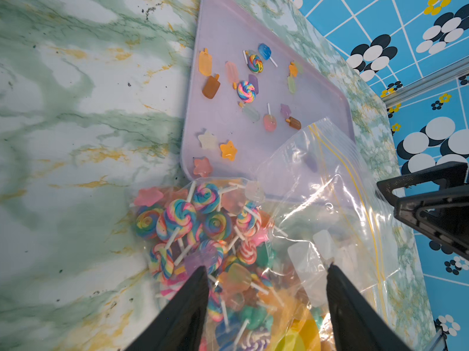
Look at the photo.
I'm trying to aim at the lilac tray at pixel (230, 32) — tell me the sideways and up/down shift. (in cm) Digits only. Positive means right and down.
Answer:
(-5, -12)
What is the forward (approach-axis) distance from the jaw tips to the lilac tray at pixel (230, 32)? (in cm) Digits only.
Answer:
27
